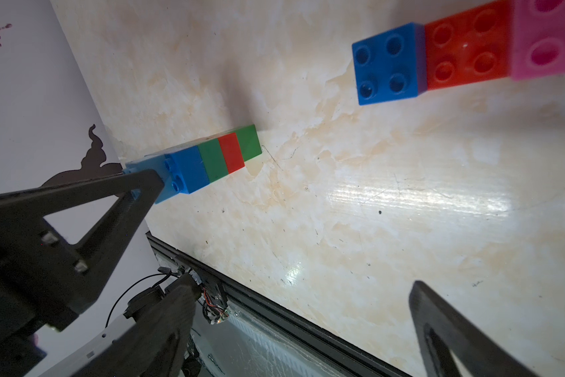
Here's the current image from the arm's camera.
How far ahead of your fingertips is the pink brick at [548, 5], counting only the way the gripper faces (centimetres)? Round it. Digits only.
3
How far ahead of your fingertips is the blue brick at [389, 56], counting only the way the gripper faces (centimetres)? Round it. Digits only.
6
Where does the blue brick at [389, 56] sit, left or right, with respect to the gripper?
right
I'm the arm. In my wrist camera, how far is the pink brick at [548, 5] above or below where I'm pointing (centimetres)? Round it. Digits only. Count down as positive.
-10
Does reaching the pink brick at [548, 5] mean moving the hand left or right?
right
